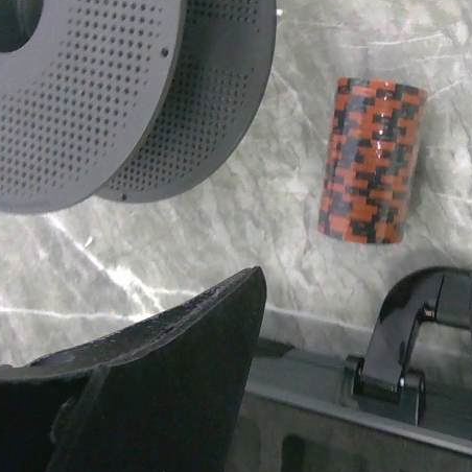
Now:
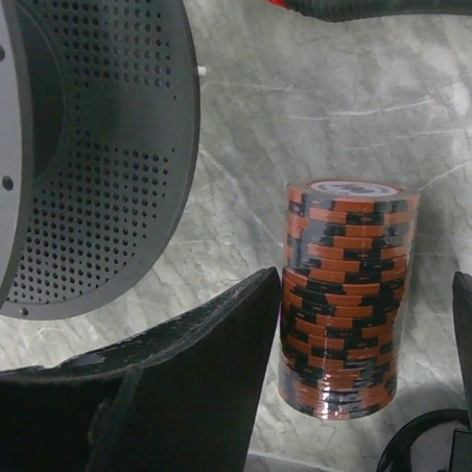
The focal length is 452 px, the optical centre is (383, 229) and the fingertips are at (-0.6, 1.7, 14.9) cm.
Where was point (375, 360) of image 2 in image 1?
[389, 202]
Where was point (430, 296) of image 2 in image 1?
[432, 180]
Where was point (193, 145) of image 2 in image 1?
[267, 66]
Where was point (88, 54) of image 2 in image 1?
out of view
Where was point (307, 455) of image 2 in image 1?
[330, 313]
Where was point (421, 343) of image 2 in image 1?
[423, 217]
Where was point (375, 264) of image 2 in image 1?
[393, 128]
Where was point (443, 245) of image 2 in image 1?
[444, 141]
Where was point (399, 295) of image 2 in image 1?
[408, 159]
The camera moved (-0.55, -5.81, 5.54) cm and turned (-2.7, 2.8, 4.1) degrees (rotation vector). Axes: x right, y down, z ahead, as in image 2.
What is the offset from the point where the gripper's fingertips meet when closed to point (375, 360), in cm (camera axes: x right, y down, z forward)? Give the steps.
Same point in image 1: (389, 202)
Lens distortion: small
Without the rotation = (389, 202) rotated by (2.7, -2.8, -4.1) degrees = (364, 181)
Shift in y = 181 - 360 = -179 px
Pixels from centre = 181 - 229 = -48 px
Depth = (focal length * move down - pixels from centre * move ahead) / shift = (452 * (-5.81) - (-48) * 5.54) / (-179) = (-2626.12 - (-265.92)) / (-179) = -2360.2 / (-179) = 13.2 cm
Right of the camera = (x - centre x) * depth / focal length = (375 - 383) * 13.2 / 452 = -0.2 cm
Down from the camera = (y - centre y) * depth / focal length = (360 - 229) * 13.2 / 452 = 3.8 cm
Offset = (right, down, depth) - fingertips = (-0.2, 3.8, 13.2) - (-0.6, 1.7, 14.9) = (0.4, 2.1, -1.7) cm
Would closing now pinch that exact spot? maybe
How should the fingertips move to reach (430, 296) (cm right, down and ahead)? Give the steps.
Same point in image 1: (432, 180)
Lens distortion: small
Without the rotation = (432, 180) rotated by (2.7, -2.8, -4.1) degrees = (406, 156)
Shift in y = 156 - 296 = -140 px
Pixels from centre = 156 - 229 = -73 px
Depth = (focal length * move down - pixels from centre * move ahead) / shift = (452 * (-5.81) - (-73) * 5.54) / (-140) = (-2626.12 - (-404.42)) / (-140) = -2221.7 / (-140) = 15.9 cm
Right of the camera = (x - centre x) * depth / focal length = (430 - 383) * 15.9 / 452 = 1.7 cm
Down from the camera = (y - centre y) * depth / focal length = (296 - 229) * 15.9 / 452 = 2.4 cm
Offset = (right, down, depth) - fingertips = (1.7, 2.4, 15.9) - (-0.6, 1.7, 14.9) = (2.3, 0.7, 1.0) cm
Would closing now pinch that exact spot? maybe
